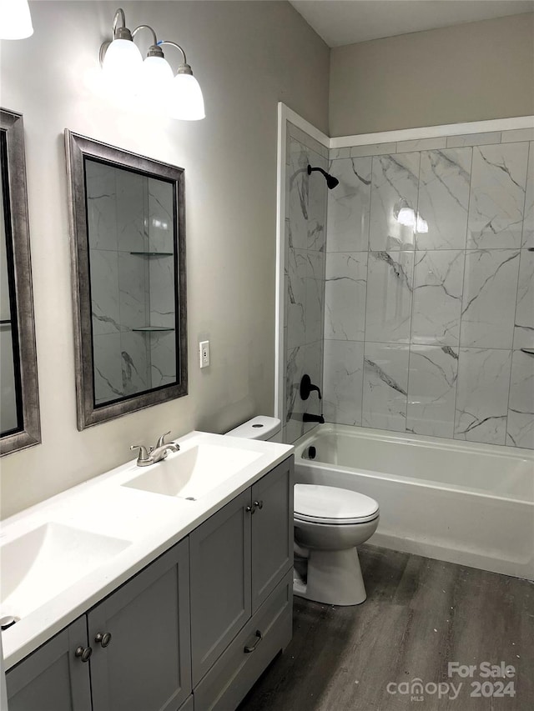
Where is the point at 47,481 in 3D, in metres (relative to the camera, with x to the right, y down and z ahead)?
(-0.63, 0.36, 1.57)

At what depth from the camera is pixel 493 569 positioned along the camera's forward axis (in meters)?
2.71

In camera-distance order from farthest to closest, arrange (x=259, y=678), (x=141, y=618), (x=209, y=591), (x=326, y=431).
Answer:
(x=326, y=431), (x=259, y=678), (x=209, y=591), (x=141, y=618)

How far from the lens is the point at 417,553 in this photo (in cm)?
287

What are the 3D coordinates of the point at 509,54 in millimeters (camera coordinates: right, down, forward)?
(1341, -1666, 3025)

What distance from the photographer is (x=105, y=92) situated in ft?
5.55

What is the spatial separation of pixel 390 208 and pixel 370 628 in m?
2.35

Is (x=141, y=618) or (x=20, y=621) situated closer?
(x=20, y=621)

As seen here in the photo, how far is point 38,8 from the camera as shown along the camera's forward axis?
145 cm

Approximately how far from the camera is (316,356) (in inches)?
141

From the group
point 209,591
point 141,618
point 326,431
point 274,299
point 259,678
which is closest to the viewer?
point 141,618

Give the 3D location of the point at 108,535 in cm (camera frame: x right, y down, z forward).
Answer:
(-39, 44, 134)

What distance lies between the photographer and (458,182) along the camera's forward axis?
320 centimetres

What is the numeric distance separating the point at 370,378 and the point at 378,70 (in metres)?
1.91

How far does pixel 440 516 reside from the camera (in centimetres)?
280

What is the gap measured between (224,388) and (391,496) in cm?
111

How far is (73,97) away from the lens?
1.58 metres

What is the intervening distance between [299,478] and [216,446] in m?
1.16

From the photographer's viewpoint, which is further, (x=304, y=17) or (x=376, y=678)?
(x=304, y=17)

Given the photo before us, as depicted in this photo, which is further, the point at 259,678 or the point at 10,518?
the point at 259,678

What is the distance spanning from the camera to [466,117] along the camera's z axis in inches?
124

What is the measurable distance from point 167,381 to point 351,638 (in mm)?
1284

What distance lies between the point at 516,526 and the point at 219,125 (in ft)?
7.61
